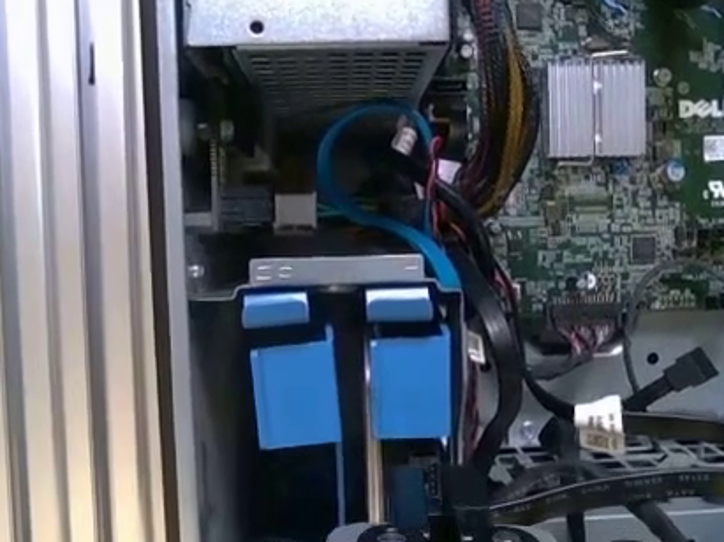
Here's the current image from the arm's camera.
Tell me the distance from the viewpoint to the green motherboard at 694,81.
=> 311 mm
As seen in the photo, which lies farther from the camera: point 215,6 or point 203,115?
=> point 203,115
